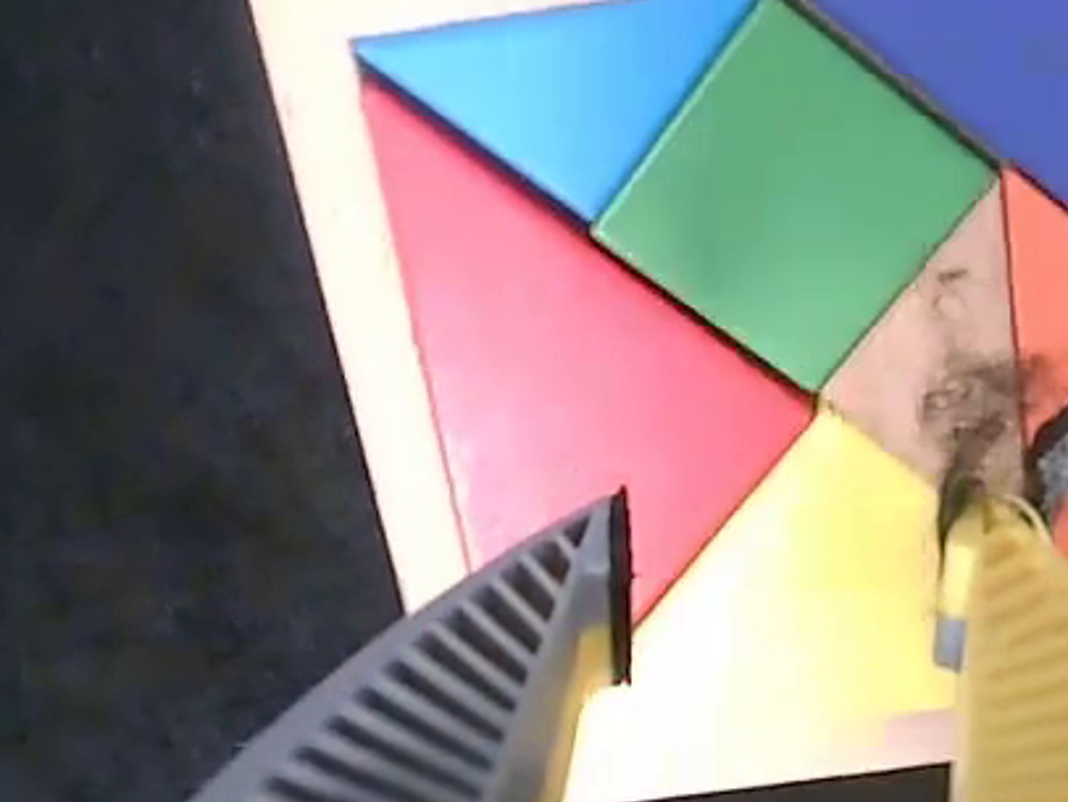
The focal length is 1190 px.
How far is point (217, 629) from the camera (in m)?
0.17
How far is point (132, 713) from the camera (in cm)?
17.9
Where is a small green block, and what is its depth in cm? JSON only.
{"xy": [801, 190], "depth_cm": 14.6}
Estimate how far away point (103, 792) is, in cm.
18.4
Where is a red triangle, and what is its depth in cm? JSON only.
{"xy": [577, 387], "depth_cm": 15.6}
